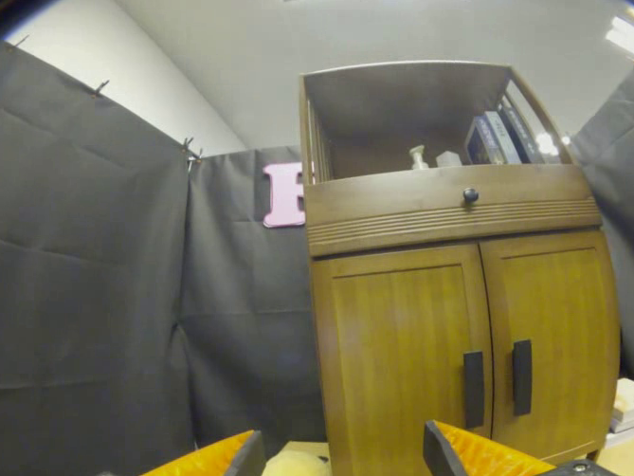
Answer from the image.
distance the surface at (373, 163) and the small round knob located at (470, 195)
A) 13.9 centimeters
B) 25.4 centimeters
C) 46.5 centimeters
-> C)
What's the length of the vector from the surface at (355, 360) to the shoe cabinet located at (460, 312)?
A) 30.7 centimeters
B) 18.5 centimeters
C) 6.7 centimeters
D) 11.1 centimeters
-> B)
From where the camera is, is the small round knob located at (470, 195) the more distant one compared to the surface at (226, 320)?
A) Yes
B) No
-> B)
